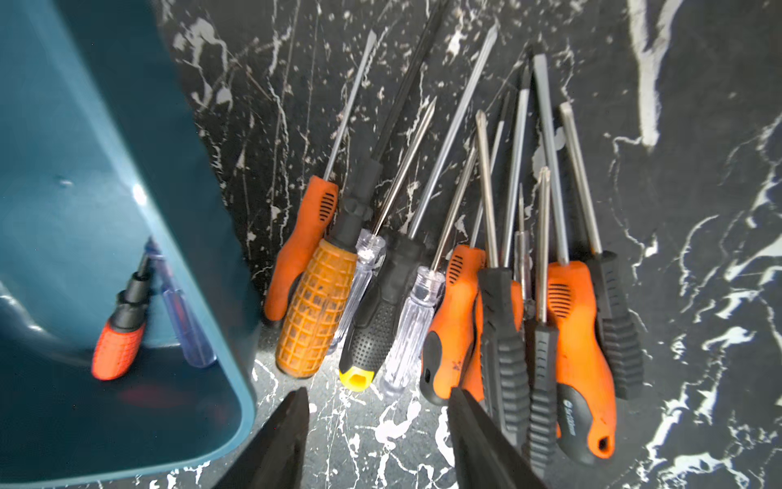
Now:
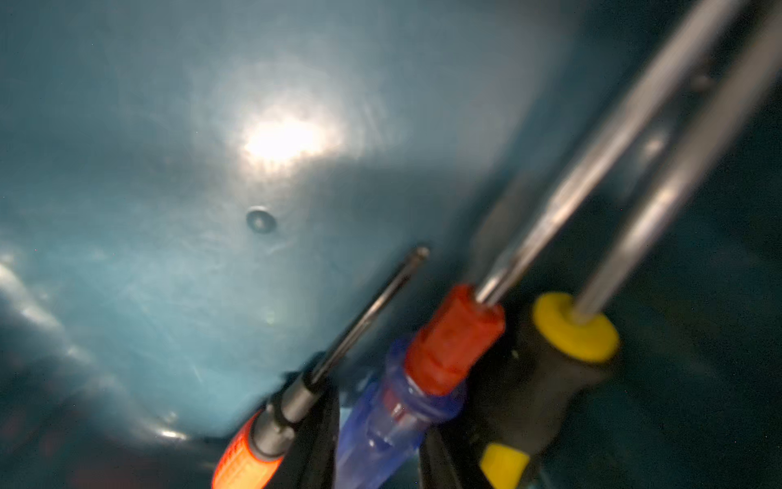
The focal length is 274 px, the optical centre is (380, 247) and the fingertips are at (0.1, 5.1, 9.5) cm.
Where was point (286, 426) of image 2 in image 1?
[132, 306]
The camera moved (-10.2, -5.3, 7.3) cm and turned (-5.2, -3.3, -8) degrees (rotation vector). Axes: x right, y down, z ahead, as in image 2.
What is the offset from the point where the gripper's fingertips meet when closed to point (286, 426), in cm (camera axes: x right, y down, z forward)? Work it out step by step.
In image 1: (132, 306)
Lens distortion: small
Without the rotation = (132, 306) rotated by (5.2, 3.3, 8) degrees = (158, 246)
Disparity in y = 246 - 426 = -180 px
Pixels from centre = 246 - 247 = -1 px
Depth = (focal length * move down - pixels from centre * move ahead) / disparity = (274 * (-5.3) - (-1) * 7.3) / (-180) = (-1452.2 - (-7.3)) / (-180) = -1444.9 / (-180) = 8.0 cm
Right of the camera ≈ -2.7 cm
Down from the camera ≈ 4.9 cm
Offset = (right, down, depth) - fingertips = (-2.7, 4.9, 8.0) - (0.1, 5.1, 9.5) = (-2.8, -0.2, -1.5) cm
Between the fingers? maybe
